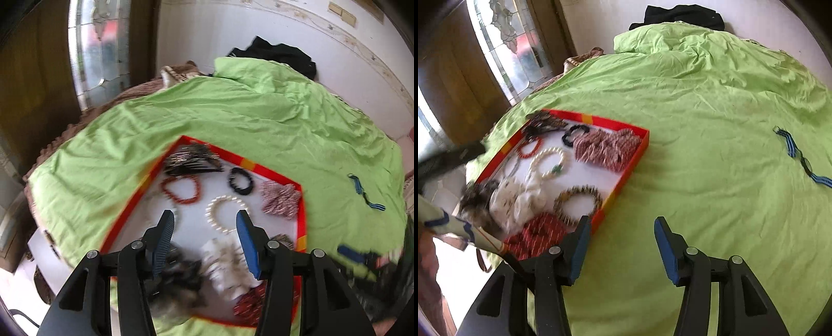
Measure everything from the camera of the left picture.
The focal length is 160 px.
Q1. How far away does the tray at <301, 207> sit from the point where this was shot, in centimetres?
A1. 25.1 centimetres

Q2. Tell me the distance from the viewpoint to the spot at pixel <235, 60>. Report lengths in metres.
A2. 0.539 metres

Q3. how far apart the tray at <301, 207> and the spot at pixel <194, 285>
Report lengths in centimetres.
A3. 22.8 centimetres

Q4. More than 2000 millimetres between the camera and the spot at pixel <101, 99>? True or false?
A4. False

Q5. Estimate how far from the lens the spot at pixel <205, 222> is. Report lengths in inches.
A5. 8.8 inches

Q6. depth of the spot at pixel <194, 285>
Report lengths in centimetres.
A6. 13.6 centimetres

